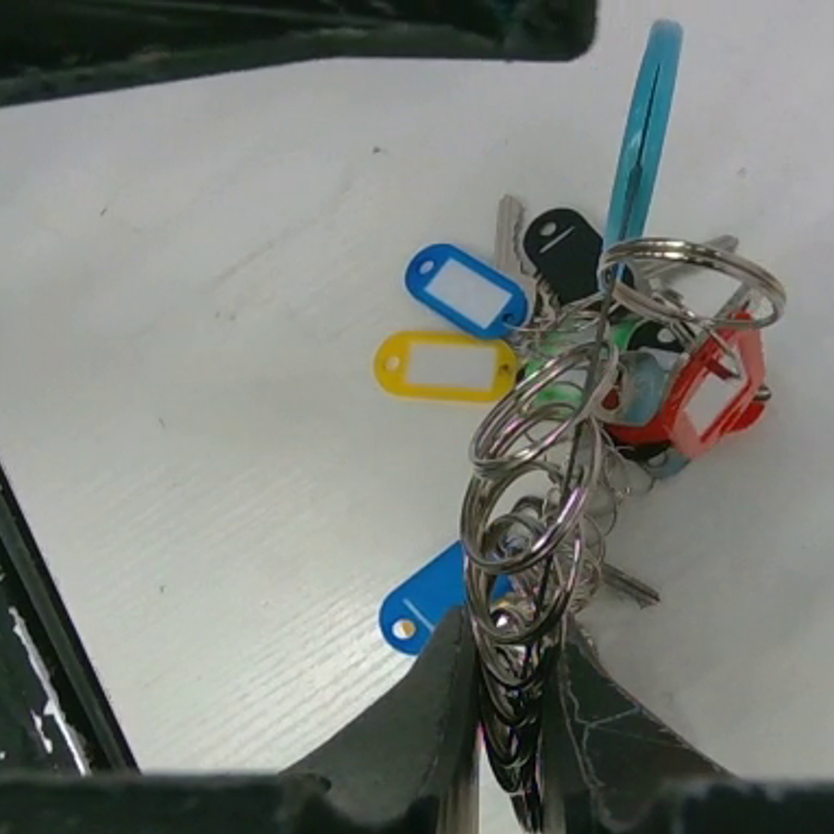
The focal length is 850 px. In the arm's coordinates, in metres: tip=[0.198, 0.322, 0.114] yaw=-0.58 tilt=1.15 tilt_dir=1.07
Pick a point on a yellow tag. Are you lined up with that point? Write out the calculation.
Yellow tag: at (423, 364)
Where the gripper would land if lowered vertically: (572, 671)
Offset right in the image ≈ -0.046 m
Offset up in the image ≈ 0.100 m
Image right, in the arm's axes = (cos(yaw), sin(yaw)) = (cos(-0.58), sin(-0.58)) = (0.836, -0.548)
Image up, in the arm's axes = (-sin(yaw), cos(yaw)) = (0.548, 0.836)
Move = offset right × image right + offset up × image up = -0.046 × (0.836, -0.548) + 0.100 × (0.548, 0.836) = (0.016, 0.109) m
New position = tip + move = (0.198, 0.322) + (0.016, 0.109) = (0.214, 0.431) m
Length of the move = √(0.016² + 0.109²) = 0.110 m
Lined up (within 0.02 m)? 0.110 ≥ 0.02, so no
